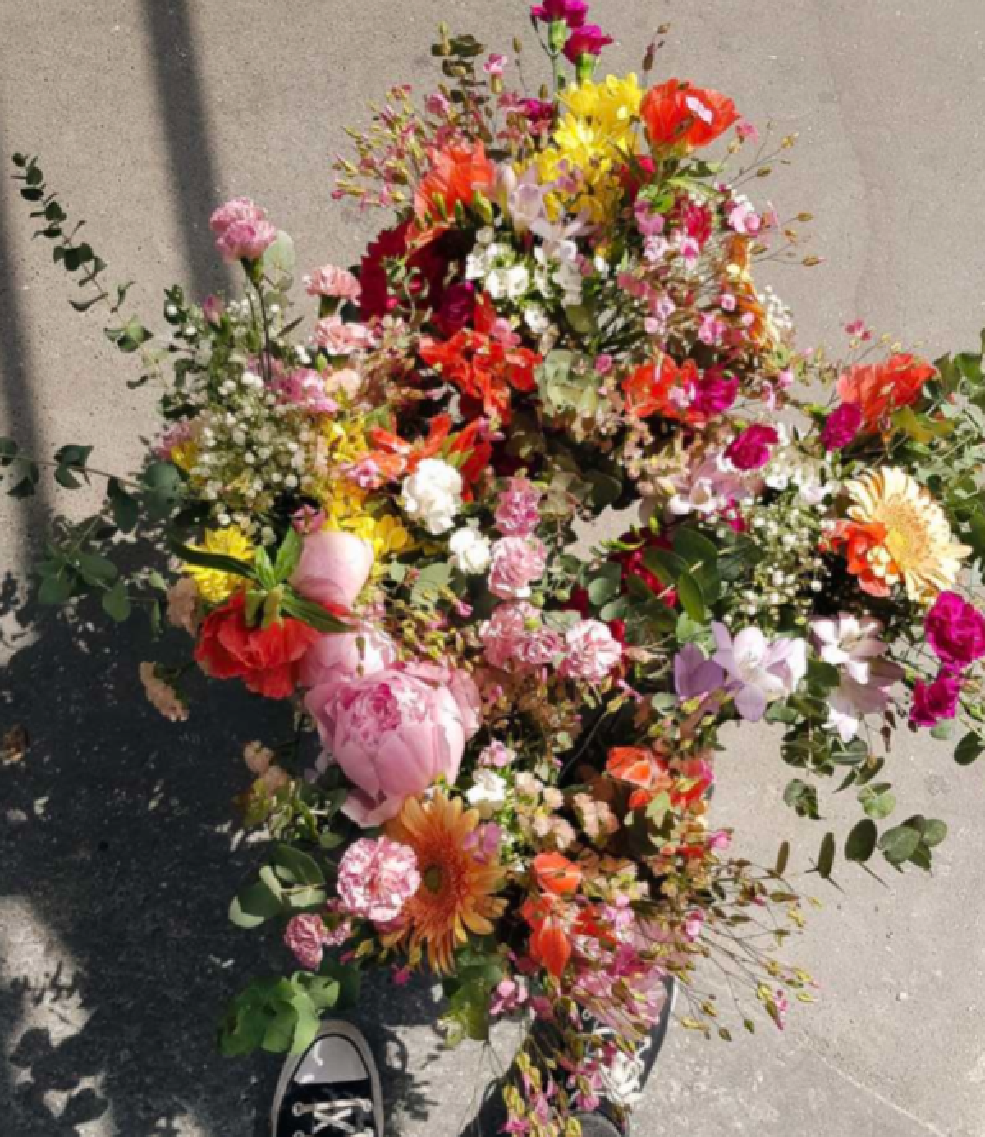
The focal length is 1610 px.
Roughly how long would you say the orange gerbera daisy at pixel (445,880) is?
That's around 107 mm.
What does the yellow daisy at pixel (907,534) measure lengthwise?
Looks like 85 mm.
is the white carnation at pixel (432,496) over 55 mm wide
Nope
Please compute the straight-line distance between the white carnation at pixel (432,496) and the yellow daisy at pixel (907,534).
About 288 mm apart.
